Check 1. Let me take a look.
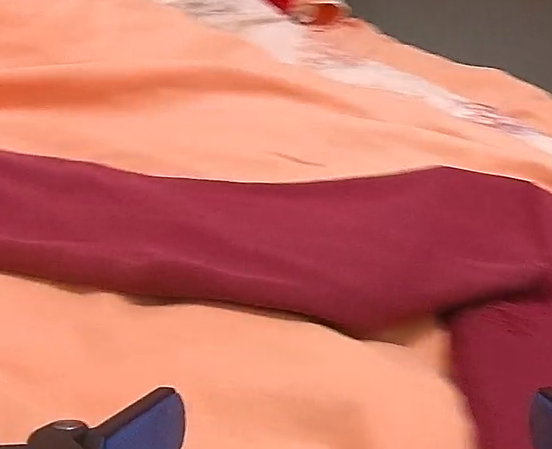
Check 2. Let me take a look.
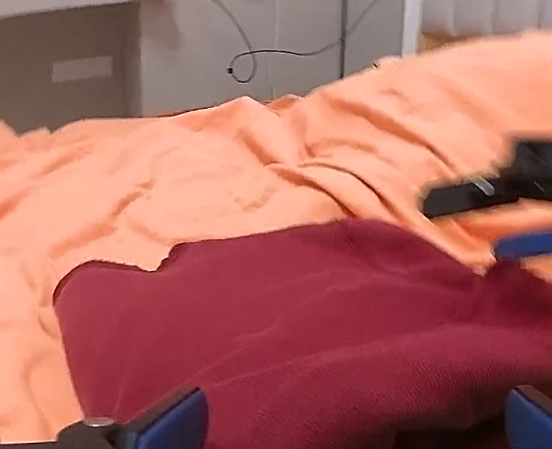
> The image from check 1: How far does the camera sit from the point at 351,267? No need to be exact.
The depth is 29 centimeters.
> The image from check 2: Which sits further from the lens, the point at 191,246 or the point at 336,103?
The point at 336,103.
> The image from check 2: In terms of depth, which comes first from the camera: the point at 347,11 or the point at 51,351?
Going with the point at 51,351.
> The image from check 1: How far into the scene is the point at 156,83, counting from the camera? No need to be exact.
About 42 centimeters from the camera.
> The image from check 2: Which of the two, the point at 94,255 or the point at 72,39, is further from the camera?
It would be the point at 72,39.
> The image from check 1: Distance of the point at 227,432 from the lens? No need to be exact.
About 19 centimeters from the camera.
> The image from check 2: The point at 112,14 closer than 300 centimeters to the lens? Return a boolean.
True
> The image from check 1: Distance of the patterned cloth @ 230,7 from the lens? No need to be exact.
It's 85 centimeters away.
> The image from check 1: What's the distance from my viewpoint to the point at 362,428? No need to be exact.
About 20 centimeters from the camera.
